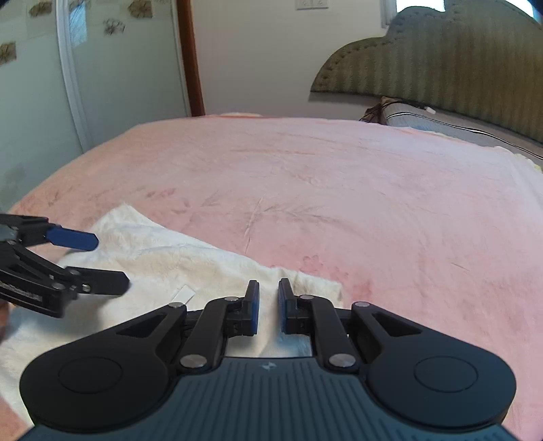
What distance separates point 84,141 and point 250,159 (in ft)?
2.908

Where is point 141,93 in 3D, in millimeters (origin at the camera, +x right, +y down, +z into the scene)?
(-650, -692, 1052)

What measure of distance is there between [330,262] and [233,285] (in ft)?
0.302

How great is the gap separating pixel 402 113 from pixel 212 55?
1119 millimetres

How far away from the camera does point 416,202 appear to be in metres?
0.282

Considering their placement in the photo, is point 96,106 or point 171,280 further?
point 96,106

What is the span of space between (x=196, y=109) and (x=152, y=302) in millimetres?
1590

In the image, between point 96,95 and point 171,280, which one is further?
point 96,95

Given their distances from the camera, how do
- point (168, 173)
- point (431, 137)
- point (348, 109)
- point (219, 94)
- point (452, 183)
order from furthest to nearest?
point (219, 94)
point (348, 109)
point (431, 137)
point (168, 173)
point (452, 183)

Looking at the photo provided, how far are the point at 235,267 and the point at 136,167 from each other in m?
0.386

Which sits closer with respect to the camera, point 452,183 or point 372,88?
point 452,183

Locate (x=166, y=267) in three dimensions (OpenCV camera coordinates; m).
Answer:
(-0.076, 0.028, 0.177)

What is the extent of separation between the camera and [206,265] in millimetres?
172

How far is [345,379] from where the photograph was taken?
0.165 feet

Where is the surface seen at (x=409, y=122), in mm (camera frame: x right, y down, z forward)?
(515, -391, 770)

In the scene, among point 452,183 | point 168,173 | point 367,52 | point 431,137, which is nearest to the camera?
point 452,183

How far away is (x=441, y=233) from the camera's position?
0.232 m

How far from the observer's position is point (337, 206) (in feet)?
0.940

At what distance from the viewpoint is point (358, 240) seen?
0.236m

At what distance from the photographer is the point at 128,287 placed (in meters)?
0.169

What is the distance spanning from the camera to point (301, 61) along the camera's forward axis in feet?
3.666

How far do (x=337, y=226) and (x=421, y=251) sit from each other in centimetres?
9.1

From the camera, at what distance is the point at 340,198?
30.0cm
